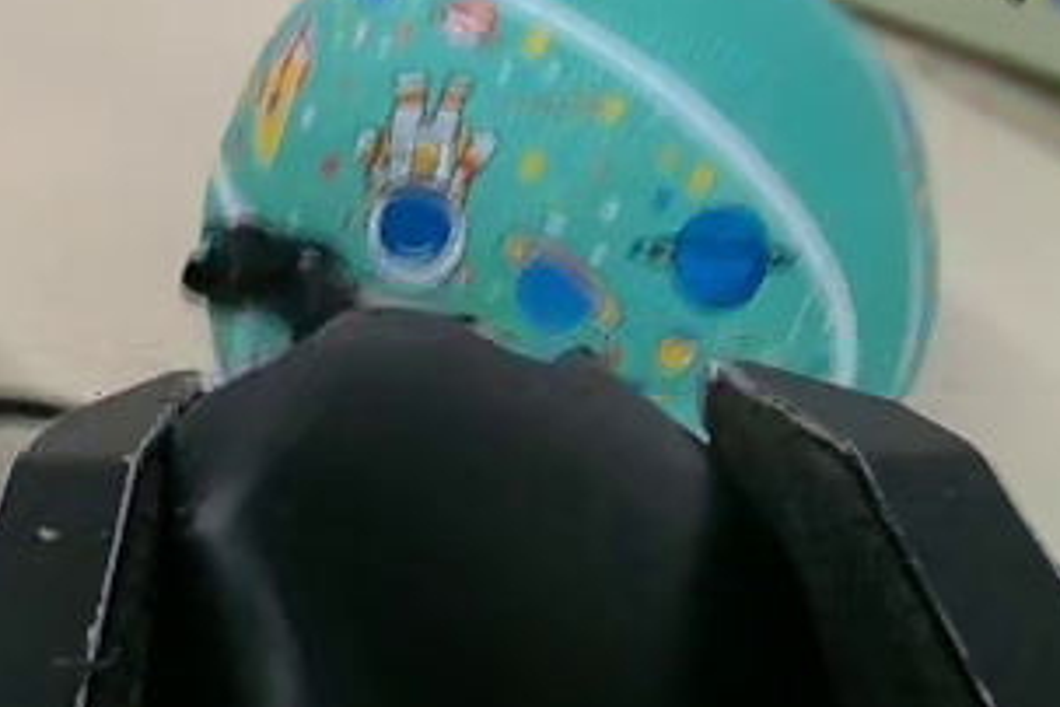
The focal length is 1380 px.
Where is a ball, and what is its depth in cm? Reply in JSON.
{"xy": [578, 120], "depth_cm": 26.8}
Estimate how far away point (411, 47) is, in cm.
28.5
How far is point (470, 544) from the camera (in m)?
0.074
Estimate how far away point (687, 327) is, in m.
0.267
